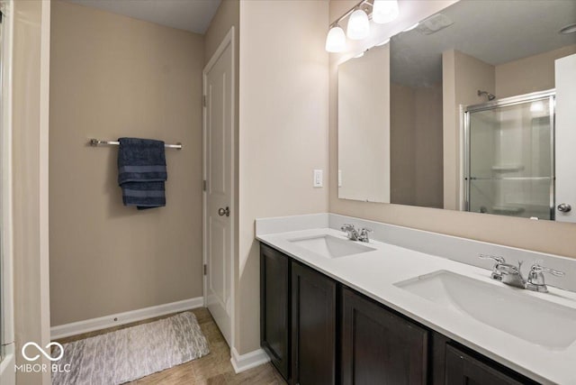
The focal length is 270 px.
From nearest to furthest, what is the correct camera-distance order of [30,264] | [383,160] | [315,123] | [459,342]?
[459,342] < [30,264] < [383,160] < [315,123]

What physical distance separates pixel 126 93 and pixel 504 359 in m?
2.65

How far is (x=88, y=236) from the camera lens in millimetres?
2082

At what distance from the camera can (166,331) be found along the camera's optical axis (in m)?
2.05

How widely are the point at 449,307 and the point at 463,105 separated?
837 mm

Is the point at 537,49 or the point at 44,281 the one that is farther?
the point at 44,281

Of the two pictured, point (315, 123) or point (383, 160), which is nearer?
point (383, 160)

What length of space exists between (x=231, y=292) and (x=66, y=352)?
3.97ft

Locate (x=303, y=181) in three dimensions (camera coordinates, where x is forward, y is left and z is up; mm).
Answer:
(1838, -108, 74)

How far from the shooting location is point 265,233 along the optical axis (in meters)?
1.69

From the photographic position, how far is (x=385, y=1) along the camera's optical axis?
138 centimetres

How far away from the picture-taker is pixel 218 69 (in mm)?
2047

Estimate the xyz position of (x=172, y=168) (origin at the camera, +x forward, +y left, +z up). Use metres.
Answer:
(2.36, 1.01, 0.21)

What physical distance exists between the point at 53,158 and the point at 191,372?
178 cm

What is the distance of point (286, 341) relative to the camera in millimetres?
1386

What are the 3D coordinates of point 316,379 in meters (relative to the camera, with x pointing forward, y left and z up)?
(1.16, -0.12, -0.81)

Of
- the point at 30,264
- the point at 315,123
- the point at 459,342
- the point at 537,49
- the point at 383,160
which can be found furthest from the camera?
the point at 315,123

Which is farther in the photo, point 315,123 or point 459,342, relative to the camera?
point 315,123

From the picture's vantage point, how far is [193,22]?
2252mm

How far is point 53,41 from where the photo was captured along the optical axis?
6.38 feet

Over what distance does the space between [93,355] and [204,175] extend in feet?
4.90

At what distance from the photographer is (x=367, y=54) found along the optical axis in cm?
164

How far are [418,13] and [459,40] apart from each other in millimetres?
287
